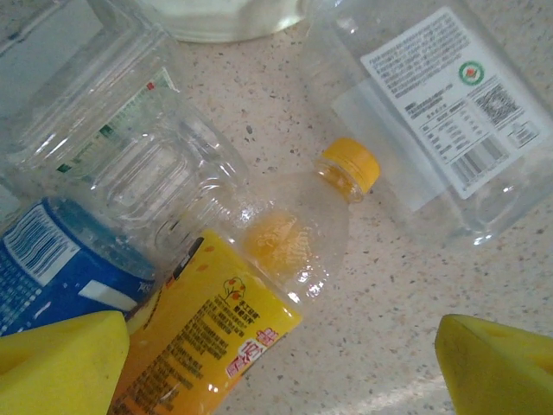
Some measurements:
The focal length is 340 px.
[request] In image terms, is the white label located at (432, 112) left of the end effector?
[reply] No
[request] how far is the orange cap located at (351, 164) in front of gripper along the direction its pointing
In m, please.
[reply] Approximately 0.087 metres
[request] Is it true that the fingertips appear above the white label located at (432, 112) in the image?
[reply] No
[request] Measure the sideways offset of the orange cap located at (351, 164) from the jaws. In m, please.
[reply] Right 0.033 metres
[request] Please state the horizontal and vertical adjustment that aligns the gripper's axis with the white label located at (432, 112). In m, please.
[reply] Right 0.073 metres, then up 0.040 metres
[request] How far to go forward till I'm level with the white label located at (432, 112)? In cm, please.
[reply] Approximately 10.0 centimetres
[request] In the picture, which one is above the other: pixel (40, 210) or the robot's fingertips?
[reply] Pixel (40, 210)
